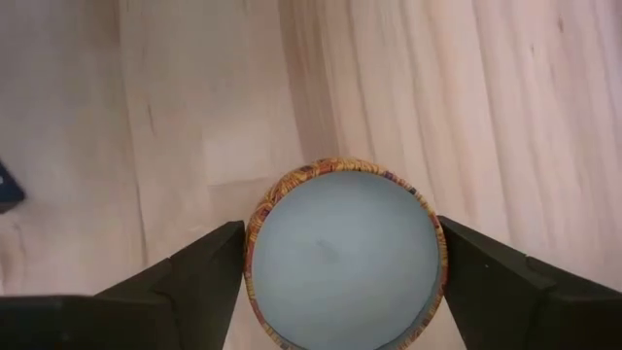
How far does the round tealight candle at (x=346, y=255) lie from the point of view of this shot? approximately 9.4cm
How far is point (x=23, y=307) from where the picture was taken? approximately 3.4cm
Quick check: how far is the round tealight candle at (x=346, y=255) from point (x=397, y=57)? approximately 18.0cm
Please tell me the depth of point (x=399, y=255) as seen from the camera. approximately 9.5cm
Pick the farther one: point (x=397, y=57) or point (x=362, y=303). point (x=397, y=57)
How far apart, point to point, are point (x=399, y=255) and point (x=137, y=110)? approximately 19.8cm
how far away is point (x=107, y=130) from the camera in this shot approximately 21.1cm
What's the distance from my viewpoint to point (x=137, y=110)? approximately 21.3cm
